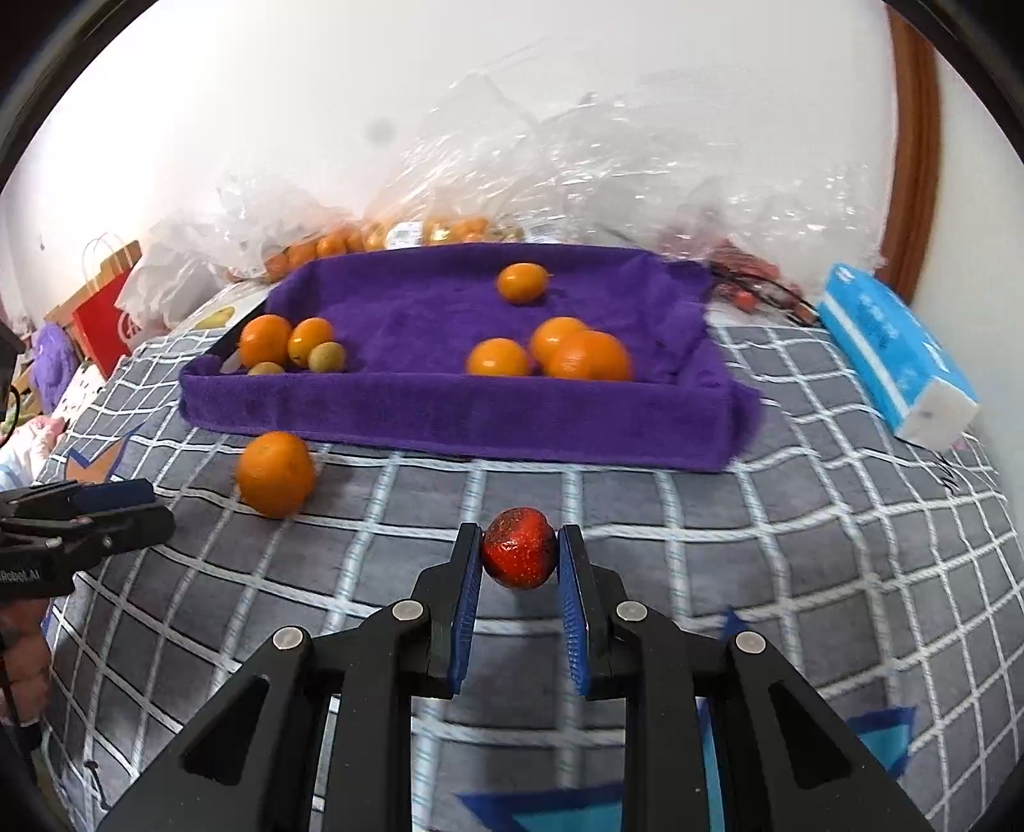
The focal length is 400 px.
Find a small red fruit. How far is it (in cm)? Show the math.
Location: (520, 550)
Opposite edges: (519, 507), (519, 588)
Size in pixels = 588 − 507 = 81 px
True size ≈ 2.3 cm
Distance from the camera = focal length × true size / size in pixels = 400 × 2.3 / 81 = 11.4 cm
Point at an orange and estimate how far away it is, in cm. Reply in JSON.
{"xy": [275, 475], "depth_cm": 14.7}
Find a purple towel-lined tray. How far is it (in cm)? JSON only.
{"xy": [407, 313], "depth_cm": 28.9}
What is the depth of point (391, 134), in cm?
38.3
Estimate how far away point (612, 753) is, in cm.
8.7
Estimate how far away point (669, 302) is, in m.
0.231
